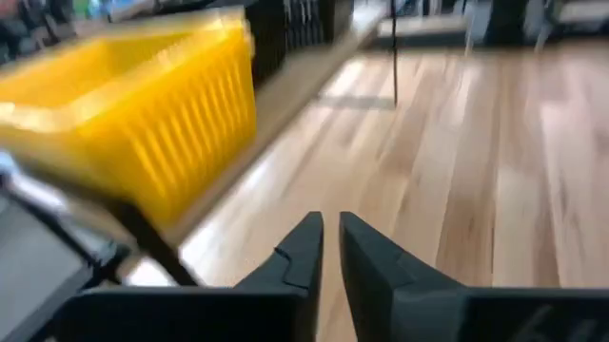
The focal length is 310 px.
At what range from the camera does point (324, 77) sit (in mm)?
266

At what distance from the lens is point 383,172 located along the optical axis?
0.38m

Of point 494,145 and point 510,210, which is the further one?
point 494,145

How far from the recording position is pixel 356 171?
0.39 m

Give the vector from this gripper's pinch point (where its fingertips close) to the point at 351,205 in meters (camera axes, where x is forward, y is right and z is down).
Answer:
(0.237, 0.041, 0.017)

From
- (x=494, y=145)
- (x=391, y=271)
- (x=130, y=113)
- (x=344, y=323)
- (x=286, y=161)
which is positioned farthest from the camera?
(x=286, y=161)

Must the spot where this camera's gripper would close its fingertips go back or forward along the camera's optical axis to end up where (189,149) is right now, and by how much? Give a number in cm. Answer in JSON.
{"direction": "forward", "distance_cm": 5.2}

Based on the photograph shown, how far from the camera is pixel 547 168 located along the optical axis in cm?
32.5

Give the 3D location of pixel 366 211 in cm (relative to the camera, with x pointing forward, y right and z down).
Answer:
(33.6, 6.6, 4.1)

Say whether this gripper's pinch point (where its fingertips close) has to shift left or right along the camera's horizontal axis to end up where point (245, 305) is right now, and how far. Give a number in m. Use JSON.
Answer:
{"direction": "left", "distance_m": 0.017}

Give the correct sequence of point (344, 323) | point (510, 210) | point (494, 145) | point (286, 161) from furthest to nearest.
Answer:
point (286, 161) → point (494, 145) → point (510, 210) → point (344, 323)

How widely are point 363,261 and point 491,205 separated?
29.0cm

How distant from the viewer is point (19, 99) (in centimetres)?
18.6

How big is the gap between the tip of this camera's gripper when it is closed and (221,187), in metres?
0.09

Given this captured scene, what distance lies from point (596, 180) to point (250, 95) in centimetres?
34.2

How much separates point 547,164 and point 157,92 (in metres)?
0.38

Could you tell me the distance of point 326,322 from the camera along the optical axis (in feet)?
0.83

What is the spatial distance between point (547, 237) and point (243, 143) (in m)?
0.27

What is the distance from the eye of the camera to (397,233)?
305 mm

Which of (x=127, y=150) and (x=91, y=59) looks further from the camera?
(x=91, y=59)

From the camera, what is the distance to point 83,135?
115mm

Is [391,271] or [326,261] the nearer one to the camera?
[391,271]

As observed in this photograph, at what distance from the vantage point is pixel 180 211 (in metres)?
0.16

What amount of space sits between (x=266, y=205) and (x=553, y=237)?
0.29m

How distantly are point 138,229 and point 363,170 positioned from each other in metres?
0.29

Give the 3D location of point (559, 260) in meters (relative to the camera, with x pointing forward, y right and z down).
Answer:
(0.249, 0.208, 0.072)

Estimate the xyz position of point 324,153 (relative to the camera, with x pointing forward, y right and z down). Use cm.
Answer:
(43.7, 2.6, -2.8)
